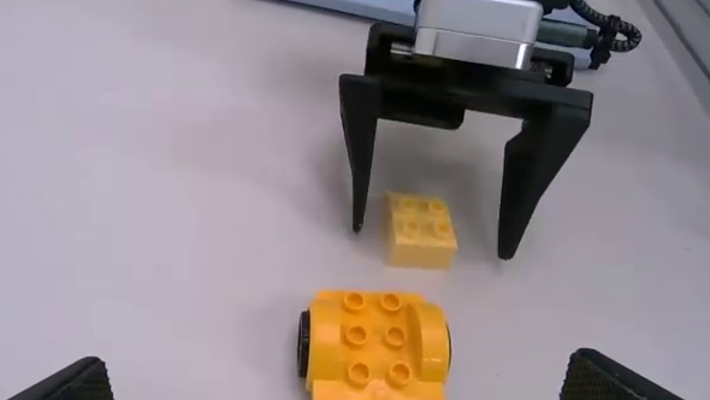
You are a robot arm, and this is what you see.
Question: Say whether the small yellow block seen at (422,235) is less than 89 millimetres from the pincer tips.
Answer: no

